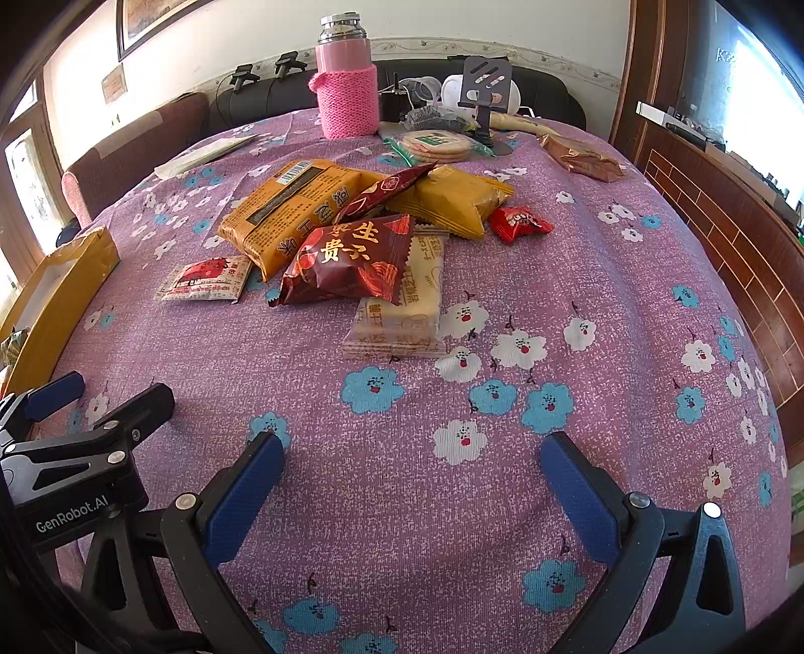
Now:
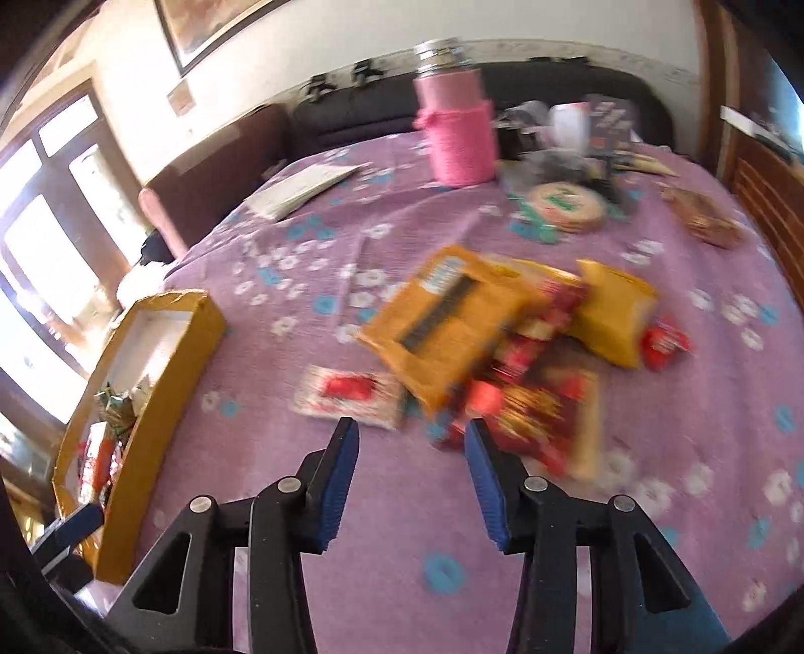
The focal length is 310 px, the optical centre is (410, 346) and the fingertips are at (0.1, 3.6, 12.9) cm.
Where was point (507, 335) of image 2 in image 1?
[341, 203]
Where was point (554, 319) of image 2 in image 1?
[386, 187]
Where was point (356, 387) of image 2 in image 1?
[207, 268]
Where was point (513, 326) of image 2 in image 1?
[350, 197]
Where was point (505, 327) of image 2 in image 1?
[339, 195]
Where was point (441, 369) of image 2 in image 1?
[277, 232]
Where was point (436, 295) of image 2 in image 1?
[285, 184]
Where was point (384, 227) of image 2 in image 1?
[265, 167]
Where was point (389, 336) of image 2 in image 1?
[241, 219]
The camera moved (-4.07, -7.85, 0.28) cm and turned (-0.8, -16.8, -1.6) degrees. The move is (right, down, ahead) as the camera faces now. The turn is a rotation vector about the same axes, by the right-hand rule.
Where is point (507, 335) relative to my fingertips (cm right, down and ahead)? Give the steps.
In image 1: (341, 203)
Lens distortion: too large to triangulate
Estimated depth ≈ 16.0 cm
Right of the camera ≈ 5.2 cm
Down from the camera ≈ -0.6 cm
Offset = (right, down, depth) - fingertips = (5.2, -0.6, 16.0) - (0.1, 3.6, 12.9) = (5.1, -4.2, 3.1) cm
Between the fingers? no
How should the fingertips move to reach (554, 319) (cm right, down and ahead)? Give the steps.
In image 1: (386, 187)
Lens distortion: too large to triangulate
Estimated depth ≈ 14.9 cm
Right of the camera ≈ 7.5 cm
Down from the camera ≈ -1.4 cm
Offset = (right, down, depth) - fingertips = (7.5, -1.4, 14.9) - (0.1, 3.6, 12.9) = (7.4, -5.0, 2.0) cm
Between the fingers? no
